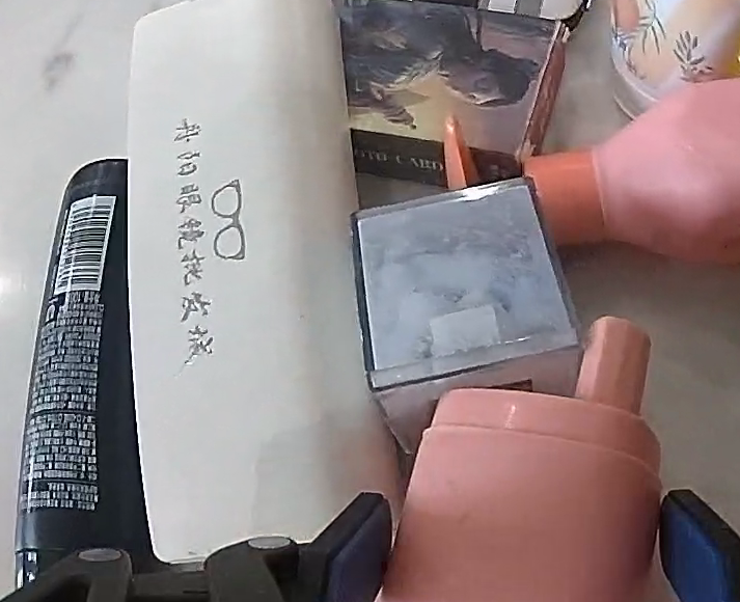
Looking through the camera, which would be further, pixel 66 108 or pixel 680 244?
pixel 66 108

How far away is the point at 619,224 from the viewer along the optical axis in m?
0.192

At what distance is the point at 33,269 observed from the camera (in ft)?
0.840

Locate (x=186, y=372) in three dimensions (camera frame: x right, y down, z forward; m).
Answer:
(-0.045, 0.017, 0.183)

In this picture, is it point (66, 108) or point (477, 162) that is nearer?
point (477, 162)

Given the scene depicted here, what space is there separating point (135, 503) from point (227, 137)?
9.5cm

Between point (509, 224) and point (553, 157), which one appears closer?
point (509, 224)

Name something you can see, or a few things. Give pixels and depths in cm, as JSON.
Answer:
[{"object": "pink bottle", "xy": [520, 525], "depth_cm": 12.8}]

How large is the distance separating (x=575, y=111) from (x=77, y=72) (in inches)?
7.91

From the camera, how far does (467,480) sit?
0.134m

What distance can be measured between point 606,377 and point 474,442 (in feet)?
0.102

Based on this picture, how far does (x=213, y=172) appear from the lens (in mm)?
198

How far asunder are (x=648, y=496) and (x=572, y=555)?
0.019 meters

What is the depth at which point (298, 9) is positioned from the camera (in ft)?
0.699

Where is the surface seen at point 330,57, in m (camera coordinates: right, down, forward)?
(-0.013, -0.069, 0.216)

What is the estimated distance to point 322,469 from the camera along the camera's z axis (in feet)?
0.558

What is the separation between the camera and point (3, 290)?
0.256 m

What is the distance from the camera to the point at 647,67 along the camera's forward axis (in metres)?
0.211
